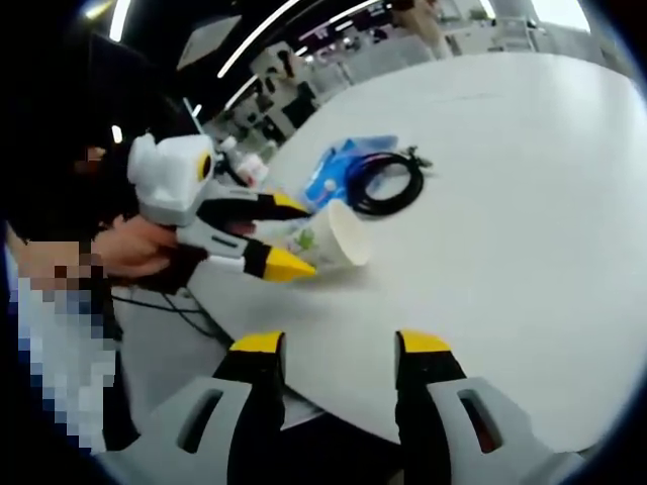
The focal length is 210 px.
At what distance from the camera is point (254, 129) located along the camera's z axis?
3850 mm

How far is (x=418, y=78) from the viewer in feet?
1.80

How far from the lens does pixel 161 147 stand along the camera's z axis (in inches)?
4.63

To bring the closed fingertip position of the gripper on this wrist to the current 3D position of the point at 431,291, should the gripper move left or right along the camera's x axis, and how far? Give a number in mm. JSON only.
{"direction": "right", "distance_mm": 74}

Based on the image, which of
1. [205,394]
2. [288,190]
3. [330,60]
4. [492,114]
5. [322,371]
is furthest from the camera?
[330,60]

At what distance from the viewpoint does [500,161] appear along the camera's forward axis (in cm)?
19.6

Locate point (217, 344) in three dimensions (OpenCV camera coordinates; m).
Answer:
(-0.198, 0.183, 0.297)

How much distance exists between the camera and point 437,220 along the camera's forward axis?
0.684ft

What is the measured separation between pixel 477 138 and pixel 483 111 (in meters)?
0.11

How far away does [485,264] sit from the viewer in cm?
15.1

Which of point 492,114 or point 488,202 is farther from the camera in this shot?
point 492,114

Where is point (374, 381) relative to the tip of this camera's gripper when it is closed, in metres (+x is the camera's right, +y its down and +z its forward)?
(0.023, 0.063, 0.018)

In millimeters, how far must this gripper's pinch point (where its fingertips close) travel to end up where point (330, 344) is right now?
80

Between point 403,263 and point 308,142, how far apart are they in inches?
21.44

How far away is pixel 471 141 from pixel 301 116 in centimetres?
373.5

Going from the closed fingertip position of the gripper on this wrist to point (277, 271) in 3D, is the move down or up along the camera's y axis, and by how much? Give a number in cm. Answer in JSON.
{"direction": "up", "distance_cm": 2.6}

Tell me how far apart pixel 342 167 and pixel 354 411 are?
0.31m

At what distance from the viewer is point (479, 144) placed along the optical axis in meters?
0.23

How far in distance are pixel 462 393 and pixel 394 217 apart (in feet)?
0.70

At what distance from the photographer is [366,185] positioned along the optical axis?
0.944 ft

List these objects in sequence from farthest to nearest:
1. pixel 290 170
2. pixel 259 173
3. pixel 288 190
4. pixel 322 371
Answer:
pixel 290 170, pixel 288 190, pixel 259 173, pixel 322 371

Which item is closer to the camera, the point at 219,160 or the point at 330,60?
the point at 219,160

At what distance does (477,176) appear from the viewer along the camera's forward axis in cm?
20.7

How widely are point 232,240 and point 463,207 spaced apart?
0.758 ft

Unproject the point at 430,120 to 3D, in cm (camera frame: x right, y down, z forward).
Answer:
(18.6, -22.4, 33.5)

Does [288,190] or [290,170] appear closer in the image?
[288,190]

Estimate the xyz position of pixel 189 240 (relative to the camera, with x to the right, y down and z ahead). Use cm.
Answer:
(-12.0, 0.3, 15.1)
